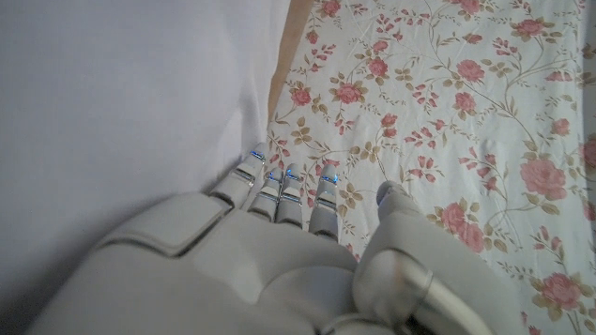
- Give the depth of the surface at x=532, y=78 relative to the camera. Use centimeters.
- 50.8 cm
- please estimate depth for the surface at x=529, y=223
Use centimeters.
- 40.9 cm
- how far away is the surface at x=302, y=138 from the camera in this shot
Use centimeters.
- 49.6 cm
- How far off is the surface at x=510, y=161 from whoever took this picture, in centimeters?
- 45.1 cm
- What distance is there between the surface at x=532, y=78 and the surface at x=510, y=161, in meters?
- 0.227 m
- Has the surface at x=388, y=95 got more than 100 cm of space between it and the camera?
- no
